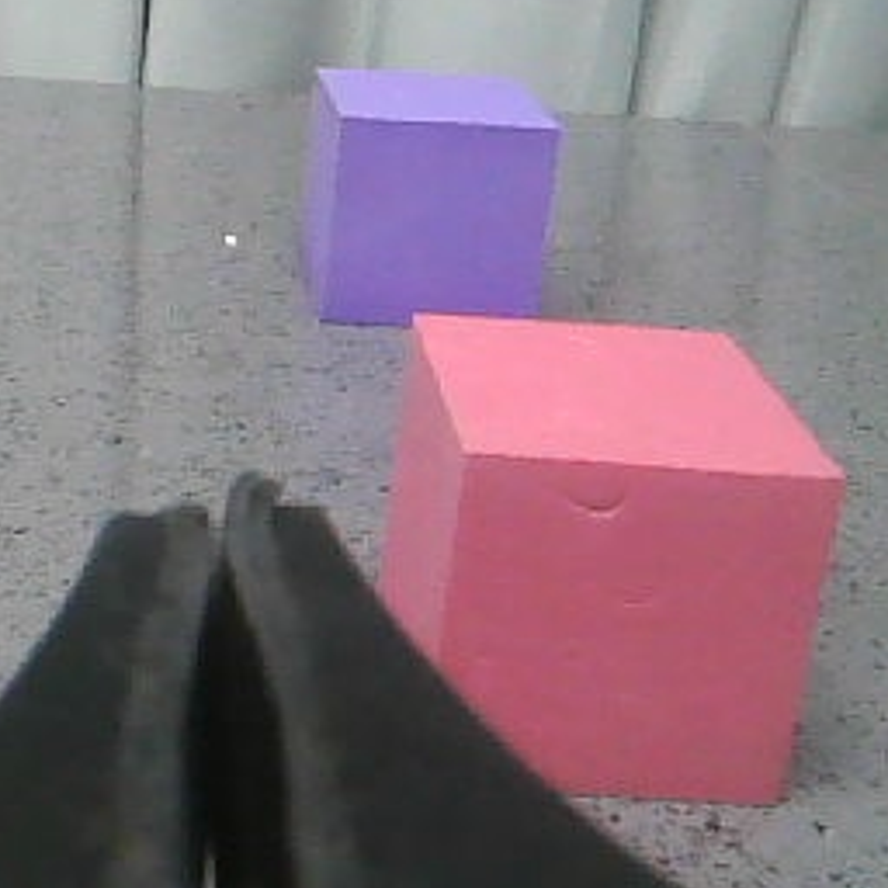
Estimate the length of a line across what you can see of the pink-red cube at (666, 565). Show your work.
Physical size ≈ 7.5 cm
Opposite edges: (390, 534), (821, 583)
Size in pixels = √((821 − 390)² + (583 − 534)²) = 434 px
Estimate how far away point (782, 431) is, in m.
0.275
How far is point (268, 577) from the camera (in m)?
0.106
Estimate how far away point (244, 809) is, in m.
0.096
